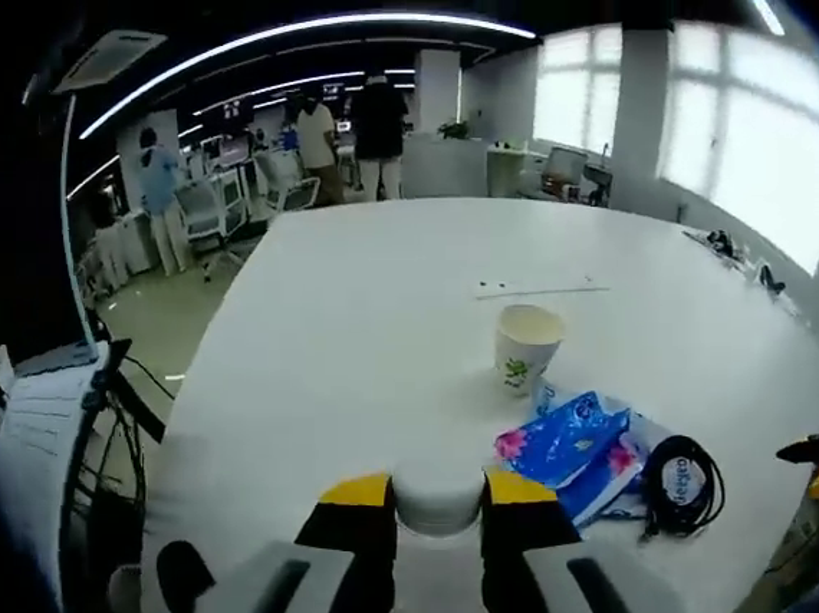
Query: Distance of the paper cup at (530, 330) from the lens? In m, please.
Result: 0.292 m.
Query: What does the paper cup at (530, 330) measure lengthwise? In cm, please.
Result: 9.3 cm.
